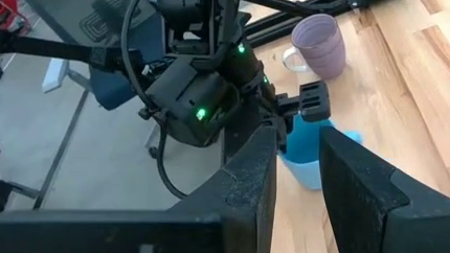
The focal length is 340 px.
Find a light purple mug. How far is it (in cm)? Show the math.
Position in the image: (318, 43)
Edges: (311, 70), (325, 15)
Size in pixels = sqrt((325 - 311)**2 + (70 - 15)**2) = 57 px
Physical size ~ 10.2 cm
Depth = focal length * physical size / size in pixels = 340 * 10.2 / 57 = 60.8 cm
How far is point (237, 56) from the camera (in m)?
0.362
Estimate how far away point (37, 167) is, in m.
2.346
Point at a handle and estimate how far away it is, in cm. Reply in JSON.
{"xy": [297, 68], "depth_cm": 64.0}
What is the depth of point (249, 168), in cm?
7.6
